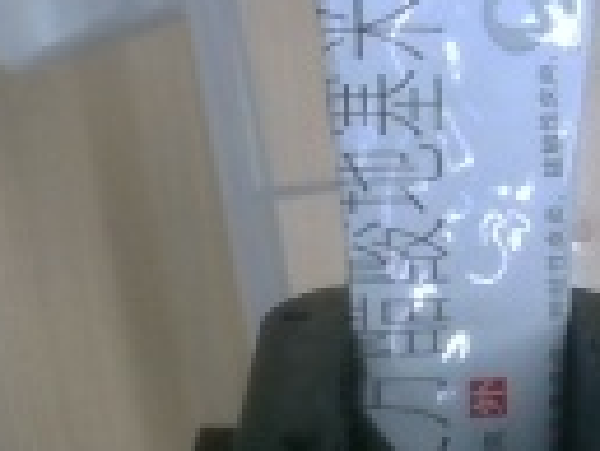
> Estimate the camera's range to the point at <467, 113>. Tell me briefly.
Around 85 millimetres.
> How far does the red-and-white tube located at <448, 281> lie from the point of view of this shot? Tell me briefly.
Around 87 millimetres.
> I'd like the distance from the camera to the point at <527, 430>. Tell me briefly.
That's 88 millimetres.
> From this vantage point, how far off is the point at <420, 211>? Tell me briefly.
The camera is 86 millimetres from the point at <420, 211>.
